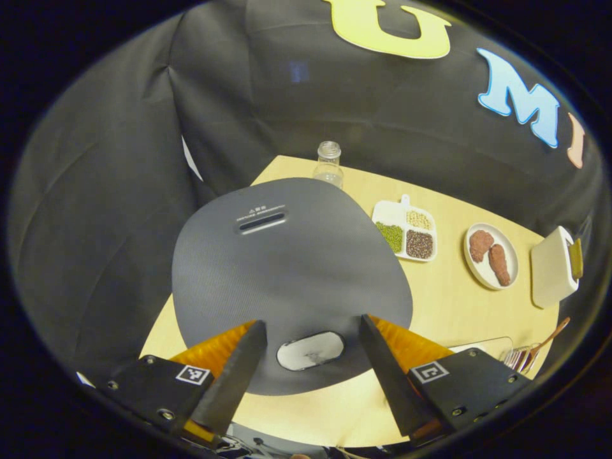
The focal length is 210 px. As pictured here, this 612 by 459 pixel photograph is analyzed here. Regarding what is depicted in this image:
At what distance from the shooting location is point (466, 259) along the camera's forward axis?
391 mm

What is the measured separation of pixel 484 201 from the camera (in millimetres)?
561

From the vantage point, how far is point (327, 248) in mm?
198

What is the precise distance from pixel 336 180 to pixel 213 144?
23.63 inches

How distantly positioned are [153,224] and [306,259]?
77.3 centimetres

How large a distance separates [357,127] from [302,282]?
0.574m

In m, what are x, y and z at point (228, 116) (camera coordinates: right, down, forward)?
(-0.286, -0.471, 0.603)

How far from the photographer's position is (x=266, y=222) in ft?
0.719

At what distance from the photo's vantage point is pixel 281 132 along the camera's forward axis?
0.642 metres

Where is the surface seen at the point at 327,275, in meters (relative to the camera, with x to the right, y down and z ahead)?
(0.020, 0.048, 0.183)

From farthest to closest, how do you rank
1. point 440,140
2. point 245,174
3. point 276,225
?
point 245,174 > point 440,140 > point 276,225

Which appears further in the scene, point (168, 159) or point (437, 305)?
point (168, 159)

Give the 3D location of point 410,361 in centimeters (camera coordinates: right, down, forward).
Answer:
(5.7, 8.1, 7.7)

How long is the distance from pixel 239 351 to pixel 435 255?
0.460 metres

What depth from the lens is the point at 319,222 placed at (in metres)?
0.216

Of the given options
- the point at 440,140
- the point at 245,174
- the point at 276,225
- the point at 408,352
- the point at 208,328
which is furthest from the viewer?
the point at 245,174

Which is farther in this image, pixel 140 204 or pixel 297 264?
pixel 140 204

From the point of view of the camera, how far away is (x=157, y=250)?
70.6 centimetres

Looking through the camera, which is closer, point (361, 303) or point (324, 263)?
point (361, 303)

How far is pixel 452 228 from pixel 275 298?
1.805 ft

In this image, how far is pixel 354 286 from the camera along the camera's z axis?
0.576ft

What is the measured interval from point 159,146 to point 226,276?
71.6 cm

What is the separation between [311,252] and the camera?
0.197 m
